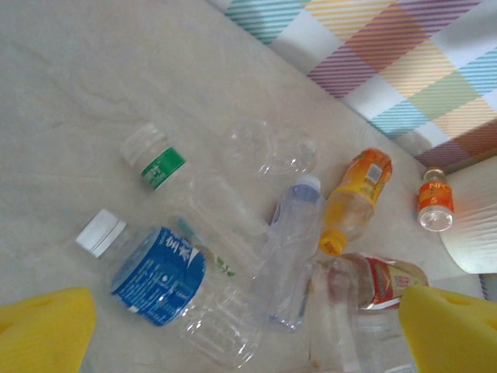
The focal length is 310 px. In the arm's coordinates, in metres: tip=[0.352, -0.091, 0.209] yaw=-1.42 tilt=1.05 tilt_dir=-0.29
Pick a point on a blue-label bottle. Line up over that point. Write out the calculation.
Blue-label bottle: pixel (158, 274)
Spot straight below the gripper: (96, 322)
Error right in the picture: about 0.021 m
Error up in the picture: about 0.029 m
Picture right, in the arm's axes = (cos(yaw), sin(yaw)) = (cos(-1.42), sin(-1.42)) = (0.150, -0.989)
Picture up, in the arm's axes = (-sin(yaw), cos(yaw)) = (0.989, 0.150)
Move = error right * picture right + error up * picture up = 0.021 * (0.150, -0.989) + 0.029 * (0.989, 0.150) = (0.032, -0.016) m
Goal = tip + move = (0.352, -0.091) + (0.032, -0.016) = (0.384, -0.107) m
Length of the move = sqrt(0.032^2 + (-0.016)^2) = 0.036 m
Lined up to begin with (within 0.02 m)? 0.036 >= 0.02, so no
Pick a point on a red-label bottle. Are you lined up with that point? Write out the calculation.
Red-label bottle: pixel (384, 275)
Spot straight below the gripper: (96, 322)
Error right in the picture: about 0.288 m
Error up in the picture: about 0.051 m
Picture right, in the arm's axes = (cos(yaw), sin(yaw)) = (cos(-1.42), sin(-1.42)) = (0.150, -0.989)
Picture up, in the arm's axes = (-sin(yaw), cos(yaw)) = (0.989, 0.150)
Move = error right * picture right + error up * picture up = 0.288 * (0.150, -0.989) + 0.051 * (0.989, 0.150) = (0.094, -0.277) m
Goal = tip + move = (0.352, -0.091) + (0.094, -0.277) = (0.446, -0.368) m
Length of the move = sqrt(0.094^2 + (-0.277)^2) = 0.293 m
Lined up (within 0.02 m)? 0.293 >= 0.02, so no
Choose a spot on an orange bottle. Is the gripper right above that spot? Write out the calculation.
Orange bottle: pixel (353, 198)
Spot straight below the gripper: (96, 322)
Error right in the picture: about 0.275 m
Error up in the picture: about 0.150 m
Picture right, in the arm's axes = (cos(yaw), sin(yaw)) = (cos(-1.42), sin(-1.42)) = (0.150, -0.989)
Picture up, in the arm's axes = (-sin(yaw), cos(yaw)) = (0.989, 0.150)
Move = error right * picture right + error up * picture up = 0.275 * (0.150, -0.989) + 0.150 * (0.989, 0.150) = (0.190, -0.249) m
Goal = tip + move = (0.352, -0.091) + (0.190, -0.249) = (0.542, -0.340) m
Length of the move = sqrt(0.190^2 + (-0.249)^2) = 0.313 m
Lined up (within 0.02 m)? 0.313 >= 0.02, so no
